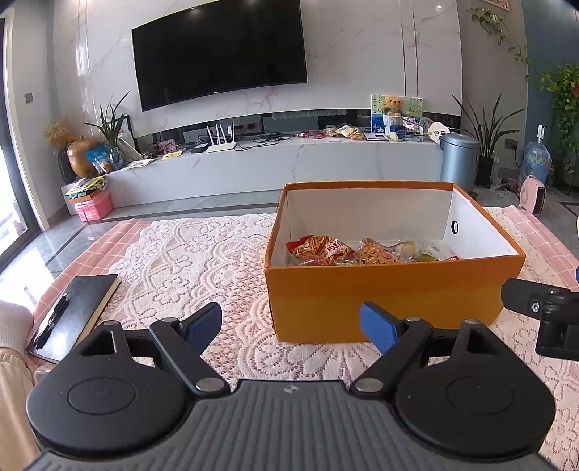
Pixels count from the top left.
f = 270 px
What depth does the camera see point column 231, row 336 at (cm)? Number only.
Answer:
32.4
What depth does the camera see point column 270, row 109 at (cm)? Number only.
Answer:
171.5
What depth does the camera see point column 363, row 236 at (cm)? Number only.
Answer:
46.3
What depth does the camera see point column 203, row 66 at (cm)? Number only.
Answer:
144.5
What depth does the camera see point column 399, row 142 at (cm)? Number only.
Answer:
153.9
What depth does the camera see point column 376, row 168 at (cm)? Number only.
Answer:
164.9
